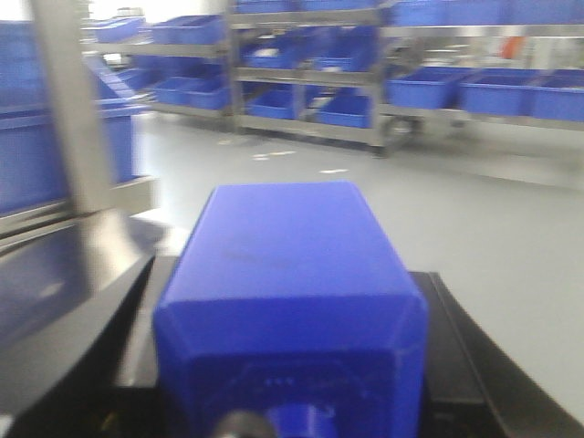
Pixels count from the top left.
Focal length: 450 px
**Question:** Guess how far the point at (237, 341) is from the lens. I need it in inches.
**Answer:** roughly 2.7 inches

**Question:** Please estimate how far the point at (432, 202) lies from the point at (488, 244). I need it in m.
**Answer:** roughly 0.476 metres

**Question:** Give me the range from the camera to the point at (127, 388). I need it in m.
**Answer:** roughly 0.079 metres

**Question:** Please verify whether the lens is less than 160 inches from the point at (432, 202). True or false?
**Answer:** true

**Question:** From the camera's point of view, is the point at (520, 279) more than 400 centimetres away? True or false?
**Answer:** false

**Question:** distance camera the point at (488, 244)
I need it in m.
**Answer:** roughly 2.062 metres

